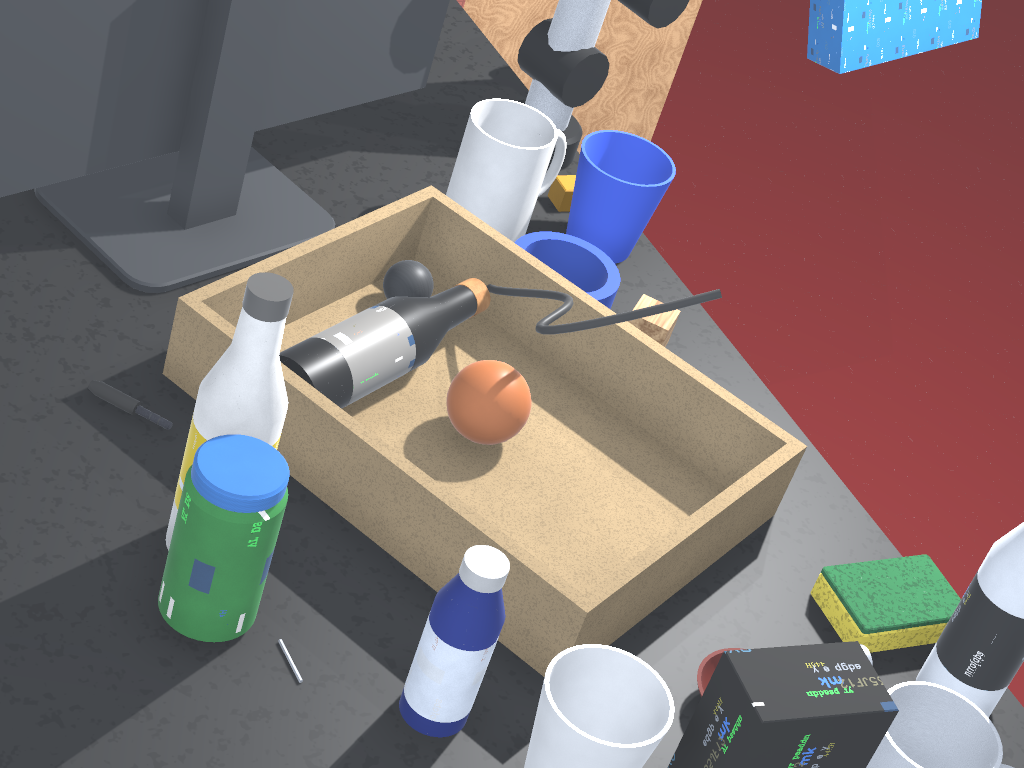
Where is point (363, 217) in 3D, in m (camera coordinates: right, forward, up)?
(-0.123, 1.624, 0.137)

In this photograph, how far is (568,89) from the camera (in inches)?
72.74

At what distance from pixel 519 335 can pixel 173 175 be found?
0.335 meters

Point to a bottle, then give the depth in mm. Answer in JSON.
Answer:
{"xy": [456, 645], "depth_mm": 1256}

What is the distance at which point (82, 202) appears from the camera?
164.6 cm

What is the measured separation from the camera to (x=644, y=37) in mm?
3204

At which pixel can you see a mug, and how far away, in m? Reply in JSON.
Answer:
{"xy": [503, 168], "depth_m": 1.714}

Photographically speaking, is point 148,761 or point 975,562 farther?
point 975,562

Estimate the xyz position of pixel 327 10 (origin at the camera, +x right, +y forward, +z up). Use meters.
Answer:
(-0.155, 1.654, 0.314)

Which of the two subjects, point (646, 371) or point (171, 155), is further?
point (171, 155)

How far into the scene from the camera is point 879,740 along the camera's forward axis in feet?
4.060

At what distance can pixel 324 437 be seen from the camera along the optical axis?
1430 millimetres

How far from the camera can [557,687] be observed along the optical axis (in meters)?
1.264

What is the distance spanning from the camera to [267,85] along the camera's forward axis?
165.9cm

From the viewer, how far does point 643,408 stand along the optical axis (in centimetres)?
161.7

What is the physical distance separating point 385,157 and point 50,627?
27.29 inches

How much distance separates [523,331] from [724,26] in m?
2.352

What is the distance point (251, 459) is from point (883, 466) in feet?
5.835

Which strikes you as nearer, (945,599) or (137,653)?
(137,653)
